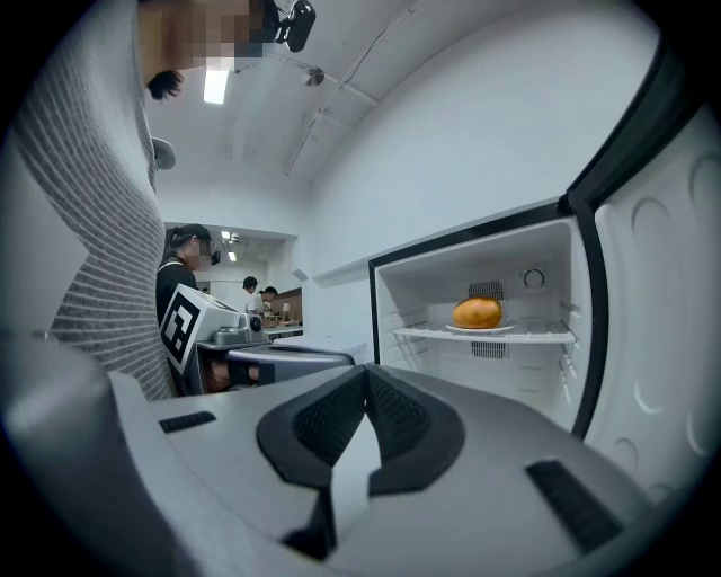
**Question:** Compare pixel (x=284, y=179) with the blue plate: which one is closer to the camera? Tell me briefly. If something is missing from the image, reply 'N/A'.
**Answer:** N/A

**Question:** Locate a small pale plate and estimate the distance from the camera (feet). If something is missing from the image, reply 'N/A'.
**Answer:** (x=479, y=329), 0.9 feet

